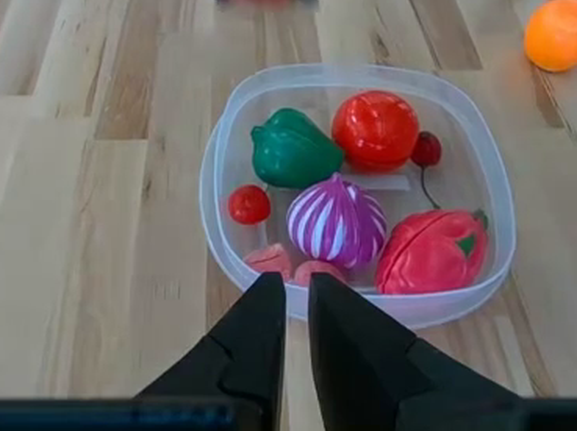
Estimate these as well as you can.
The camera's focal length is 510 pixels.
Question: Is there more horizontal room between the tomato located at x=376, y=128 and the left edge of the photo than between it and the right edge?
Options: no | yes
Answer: yes

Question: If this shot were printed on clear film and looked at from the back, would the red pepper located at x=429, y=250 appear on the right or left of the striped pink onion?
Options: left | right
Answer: left

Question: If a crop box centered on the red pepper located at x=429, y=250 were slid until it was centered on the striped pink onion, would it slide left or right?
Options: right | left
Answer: left

